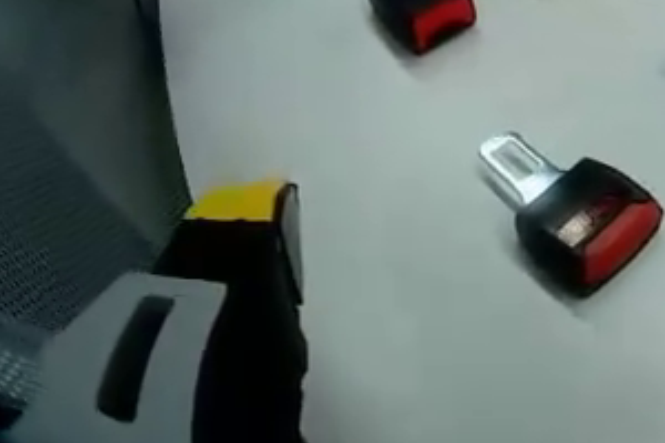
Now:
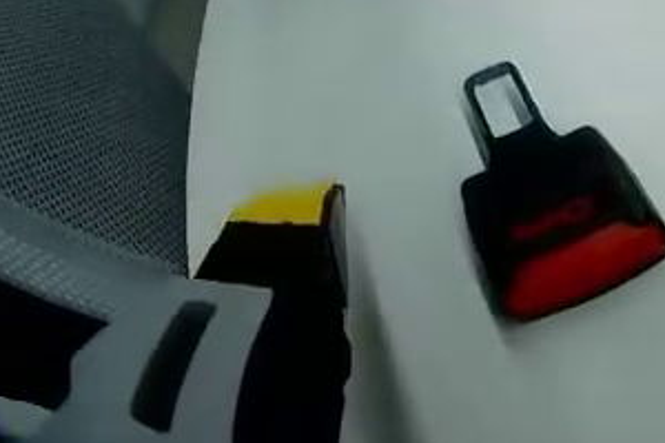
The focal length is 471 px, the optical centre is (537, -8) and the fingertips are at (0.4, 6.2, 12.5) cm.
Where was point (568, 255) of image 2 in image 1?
[609, 233]
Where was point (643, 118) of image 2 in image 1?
[606, 149]
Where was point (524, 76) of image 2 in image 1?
[524, 137]
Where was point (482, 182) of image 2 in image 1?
[529, 207]
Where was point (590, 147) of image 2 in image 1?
[594, 166]
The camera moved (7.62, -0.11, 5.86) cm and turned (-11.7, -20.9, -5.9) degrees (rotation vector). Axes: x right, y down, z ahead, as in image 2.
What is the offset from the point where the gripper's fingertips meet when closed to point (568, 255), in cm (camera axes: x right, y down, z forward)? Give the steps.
In image 1: (609, 233)
Lens distortion: noticeable, but triangulation still works here
Corrected for the turn = (609, 233) rotated by (11.7, 20.9, 5.9) degrees = (766, 157)
Shift in x = 766 - 568 = 198 px
Pixels from centre = 766 - 537 = 229 px
Depth = (focal length · move right - pixels from centre · move ahead) / shift = (471 · 7.62 - 229 · 5.86) / 198 = (3589.02 - 1341.94) / 198 = 2247.08 / 198 = 11.3 cm
Right of the camera ≈ 0.9 cm
Down from the camera ≈ 7.1 cm
From the fingertips = (right, down, depth) - fingertips = (0.9, 7.1, 11.3) - (0.4, 6.2, 12.5) = (0.5, 0.9, -1.2) cm
Would the fingertips close on that exact spot? maybe
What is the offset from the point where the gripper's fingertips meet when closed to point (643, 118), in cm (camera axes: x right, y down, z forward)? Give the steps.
In image 1: (606, 149)
Lens distortion: small
Corrected for the turn = (606, 149) rotated by (11.7, 20.9, 5.9) degrees = (778, 75)
Shift in x = 778 - 643 = 135 px
Pixels from centre = 778 - 537 = 241 px
Depth = (focal length · move right - pixels from centre · move ahead) / shift = (471 · 7.62 - 241 · 5.86) / 135 = (3589.02 - 1412.26) / 135 = 2176.76 / 135 = 16.1 cm
Right of the camera ≈ 3.8 cm
Down from the camera ≈ 4.5 cm
From the fingertips = (right, down, depth) - fingertips = (3.8, 4.5, 16.1) - (0.4, 6.2, 12.5) = (3.4, -1.7, 3.6) cm
Would the fingertips close on that exact spot? no
